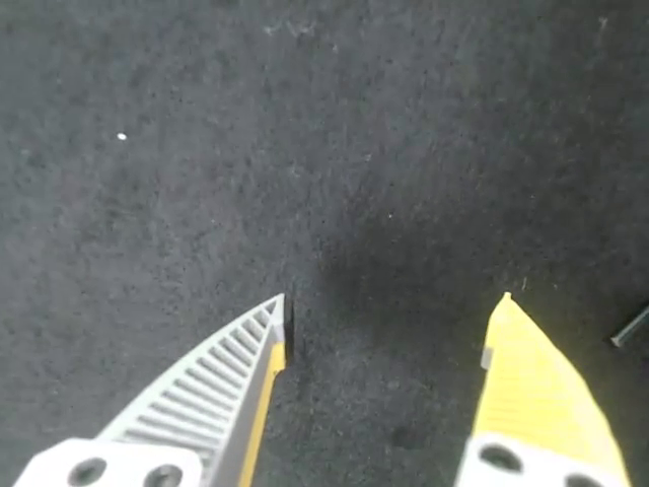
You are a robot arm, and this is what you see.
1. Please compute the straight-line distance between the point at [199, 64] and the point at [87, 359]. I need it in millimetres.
97 millimetres
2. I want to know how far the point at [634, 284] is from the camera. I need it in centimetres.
14.1 centimetres
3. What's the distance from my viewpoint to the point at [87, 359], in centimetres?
14.7 centimetres
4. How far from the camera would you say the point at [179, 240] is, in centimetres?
13.7 centimetres
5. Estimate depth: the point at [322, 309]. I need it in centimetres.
14.2 centimetres
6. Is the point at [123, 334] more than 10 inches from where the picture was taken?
No
